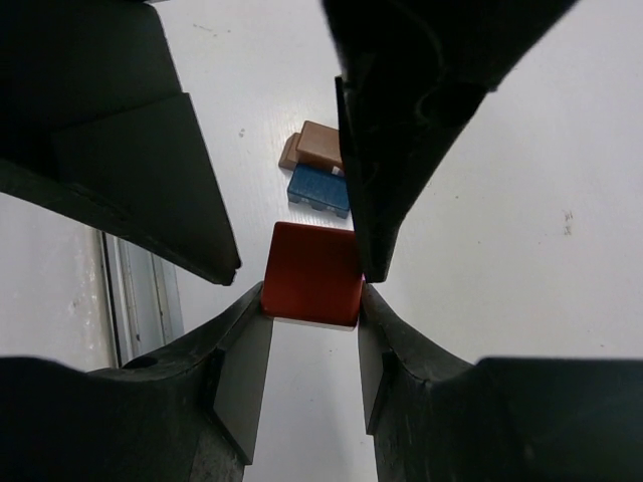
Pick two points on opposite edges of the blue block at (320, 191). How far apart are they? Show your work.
True size: about 3.6 cm
Edge pixels: (315, 209), (327, 171)
Size in the image = sqrt((327 - 315)^2 + (209 - 171)^2) = 40 px
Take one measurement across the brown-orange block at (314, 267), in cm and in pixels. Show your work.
True size: about 2.9 cm
Edge pixels: (307, 320), (321, 227)
Size in the image = sqrt((321 - 307)^2 + (320 - 227)^2) = 94 px
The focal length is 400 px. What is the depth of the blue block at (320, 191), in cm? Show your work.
Depth = focal length * true size / size in the image = 400 * 3.6 / 40 = 36.0 cm
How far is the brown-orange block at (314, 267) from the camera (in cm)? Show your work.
Depth = focal length * true size / size in the image = 400 * 2.9 / 94 = 12.3 cm
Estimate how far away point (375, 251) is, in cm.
9.0
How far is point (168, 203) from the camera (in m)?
0.096
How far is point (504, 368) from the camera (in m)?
0.033
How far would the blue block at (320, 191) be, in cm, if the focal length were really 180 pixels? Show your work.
Depth = focal length * true size / size in the image = 180 * 3.6 / 40 = 16.2 cm
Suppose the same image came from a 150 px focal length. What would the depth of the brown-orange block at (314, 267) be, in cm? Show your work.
Depth = focal length * true size / size in the image = 150 * 2.9 / 94 = 4.6 cm
